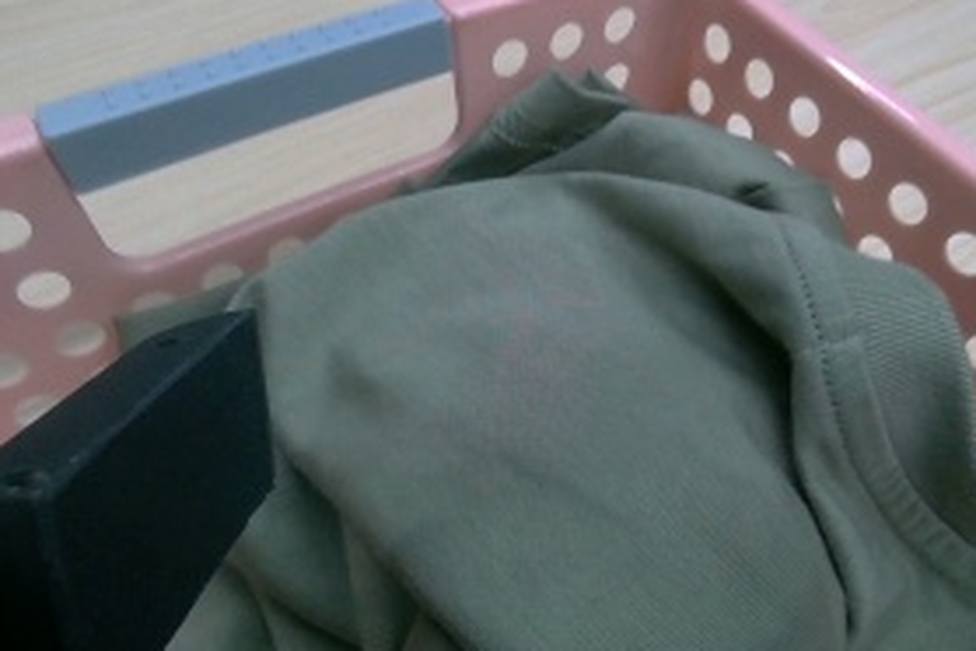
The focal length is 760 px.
From this vantage point, how far off is the crumpled olive-green garment? Estimated at 13.4 cm.
dist the grey handle bar @ (246, 85) to the crumpled olive-green garment @ (589, 393)? Around 8.7 cm, point to point.
please estimate depth for the grey handle bar Roughly 14.4 cm from the viewpoint.
Actual length of the grey handle bar, please. Roughly 7.7 cm at its longest.
Not the length, the width: how wide is the grey handle bar? Maybe 1.6 cm.
